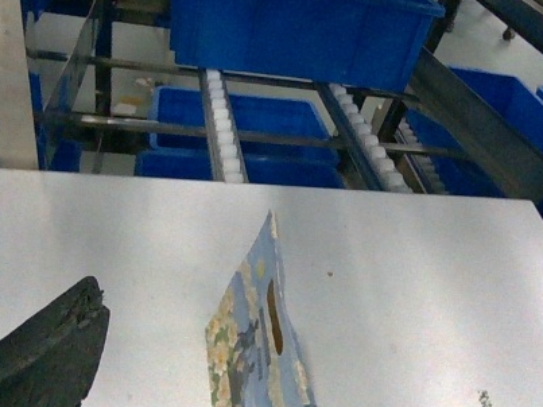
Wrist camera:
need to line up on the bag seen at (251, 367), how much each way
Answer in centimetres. Left 2.8cm; down 19.8cm
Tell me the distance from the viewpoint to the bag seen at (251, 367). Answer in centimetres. About 33.3cm
